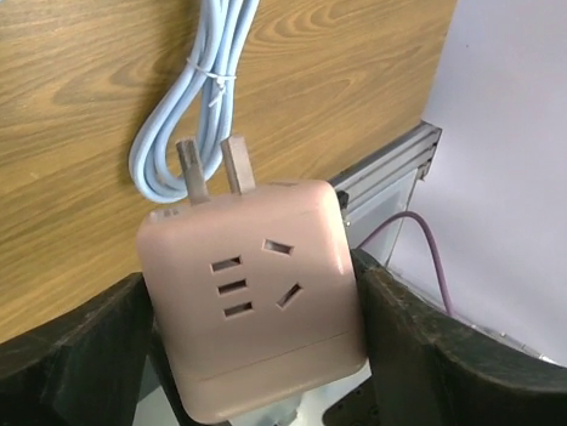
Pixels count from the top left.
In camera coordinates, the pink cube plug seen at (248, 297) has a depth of 12.6cm.
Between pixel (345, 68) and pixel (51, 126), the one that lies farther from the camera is pixel (345, 68).
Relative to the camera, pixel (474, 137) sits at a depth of 66.5cm.
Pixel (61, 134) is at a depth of 26.6cm.
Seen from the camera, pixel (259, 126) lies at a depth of 39.9cm.
